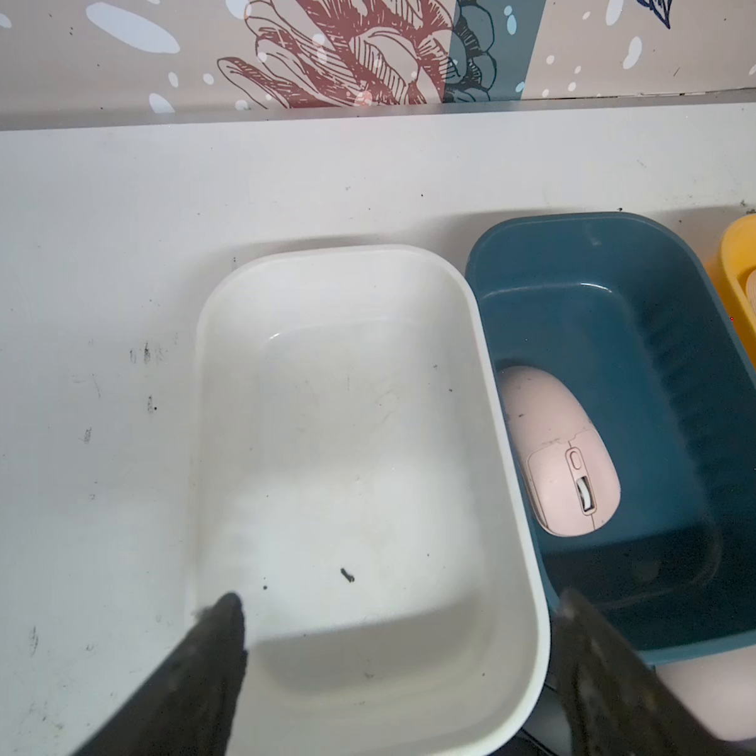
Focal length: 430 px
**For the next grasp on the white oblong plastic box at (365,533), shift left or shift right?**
left

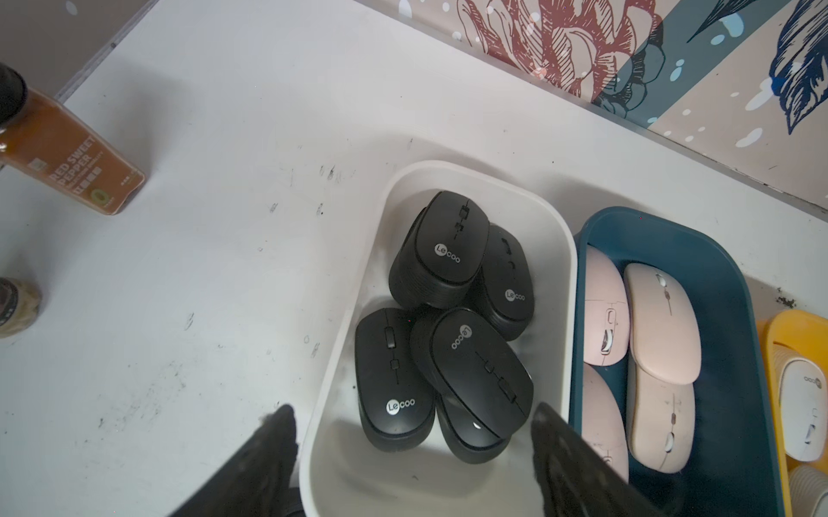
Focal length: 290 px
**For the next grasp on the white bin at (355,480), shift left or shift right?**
left

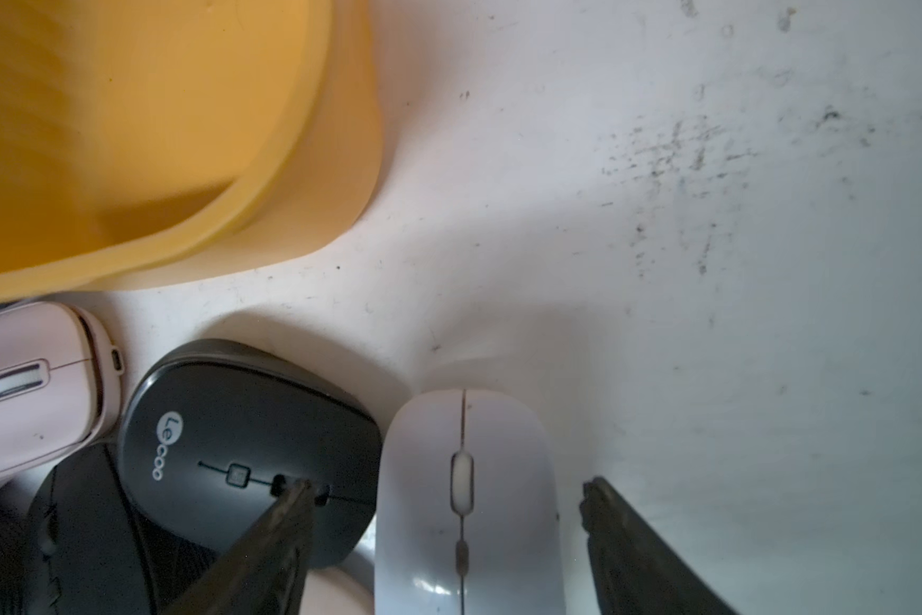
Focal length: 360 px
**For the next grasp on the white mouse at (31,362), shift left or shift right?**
left

